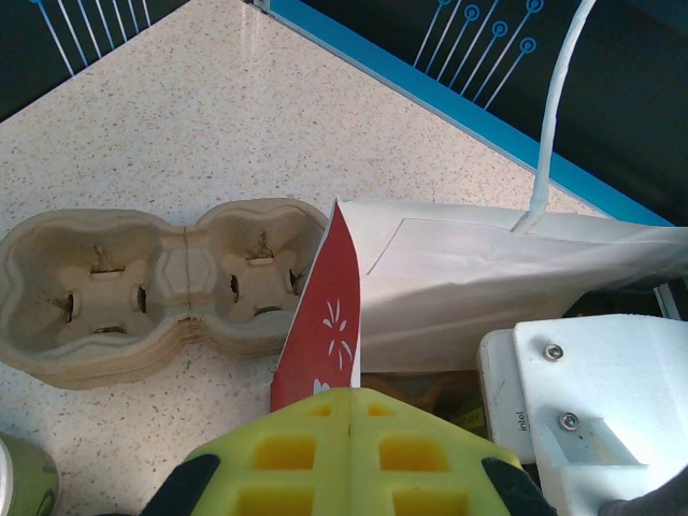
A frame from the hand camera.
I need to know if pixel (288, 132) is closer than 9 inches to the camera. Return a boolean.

false

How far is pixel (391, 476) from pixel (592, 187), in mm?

Just about 575 millimetres.

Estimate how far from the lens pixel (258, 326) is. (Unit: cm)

Looks like 26.5 centimetres.

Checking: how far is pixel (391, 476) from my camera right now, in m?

About 0.059 metres from the camera.

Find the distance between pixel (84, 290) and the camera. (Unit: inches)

11.2 inches.

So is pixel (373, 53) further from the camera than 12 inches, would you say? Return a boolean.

true

